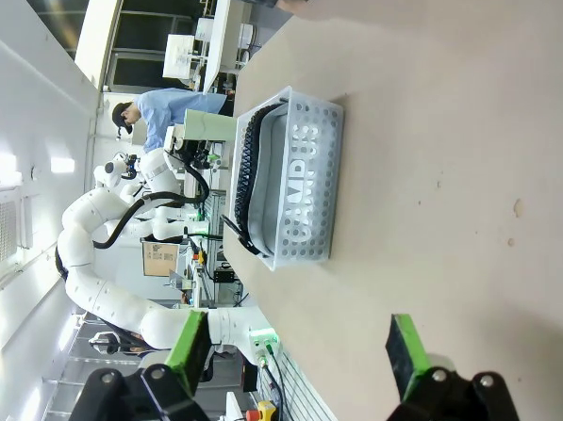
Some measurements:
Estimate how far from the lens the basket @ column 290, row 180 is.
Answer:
About 0.384 m
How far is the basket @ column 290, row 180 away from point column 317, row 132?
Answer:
About 0.065 m
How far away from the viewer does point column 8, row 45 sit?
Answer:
About 2.111 m
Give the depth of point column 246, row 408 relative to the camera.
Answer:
About 1.076 m
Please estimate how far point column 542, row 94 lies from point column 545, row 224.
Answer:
About 0.078 m
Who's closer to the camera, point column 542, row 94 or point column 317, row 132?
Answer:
Point column 542, row 94
